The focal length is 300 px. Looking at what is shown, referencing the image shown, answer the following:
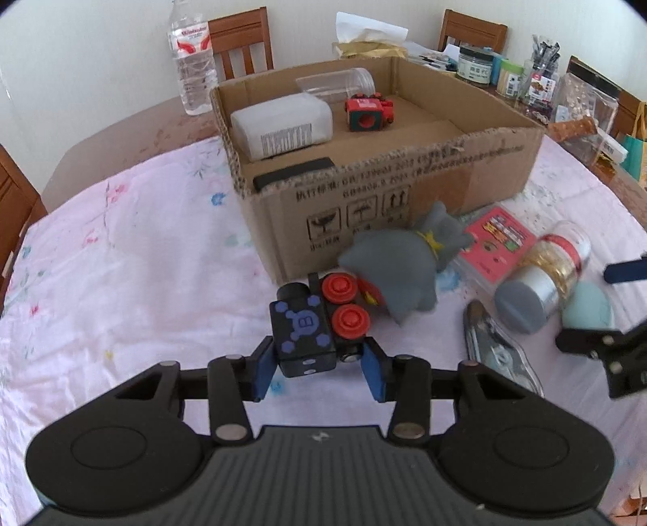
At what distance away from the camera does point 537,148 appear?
192mm

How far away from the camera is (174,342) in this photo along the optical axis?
171 mm

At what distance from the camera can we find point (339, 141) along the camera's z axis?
279 millimetres

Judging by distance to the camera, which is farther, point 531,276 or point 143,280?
point 143,280

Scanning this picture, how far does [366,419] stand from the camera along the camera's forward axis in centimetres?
14.3

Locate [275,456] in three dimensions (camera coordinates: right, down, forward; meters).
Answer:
(-0.009, 0.037, 0.052)

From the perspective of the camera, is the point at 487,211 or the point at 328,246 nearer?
the point at 328,246

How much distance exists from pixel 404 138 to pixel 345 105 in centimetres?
9.4

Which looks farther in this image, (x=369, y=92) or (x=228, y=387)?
(x=369, y=92)

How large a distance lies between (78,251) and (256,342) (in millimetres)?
221

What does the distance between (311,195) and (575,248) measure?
0.177m

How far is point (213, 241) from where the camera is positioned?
0.733 feet

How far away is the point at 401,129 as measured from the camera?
0.287 m

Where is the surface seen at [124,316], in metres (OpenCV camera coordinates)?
(-0.140, 0.032, 0.182)

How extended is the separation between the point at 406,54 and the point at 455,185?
428 mm

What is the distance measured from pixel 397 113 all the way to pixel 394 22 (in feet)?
4.145

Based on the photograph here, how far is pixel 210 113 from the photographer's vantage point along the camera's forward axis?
402 mm

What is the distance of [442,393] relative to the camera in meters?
0.093

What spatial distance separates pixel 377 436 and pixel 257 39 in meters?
1.267

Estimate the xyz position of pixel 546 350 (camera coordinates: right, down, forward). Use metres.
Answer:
(0.149, 0.052, 0.153)

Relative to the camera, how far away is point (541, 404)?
5.8 centimetres

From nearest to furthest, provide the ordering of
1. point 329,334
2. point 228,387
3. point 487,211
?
point 228,387, point 329,334, point 487,211

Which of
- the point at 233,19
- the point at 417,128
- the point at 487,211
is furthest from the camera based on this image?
the point at 233,19
